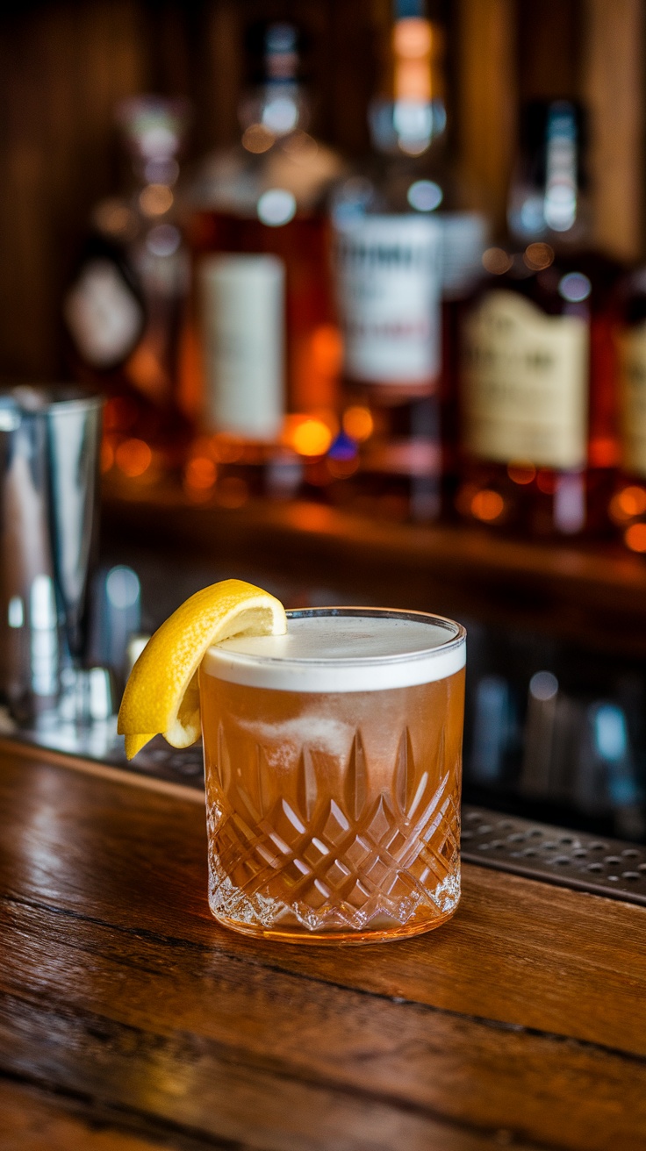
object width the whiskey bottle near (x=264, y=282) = 84 millimeters
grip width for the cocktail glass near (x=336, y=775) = 80 millimeters
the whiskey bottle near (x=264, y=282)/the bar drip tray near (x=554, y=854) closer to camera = The bar drip tray
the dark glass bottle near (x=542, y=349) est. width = 83 millimeters
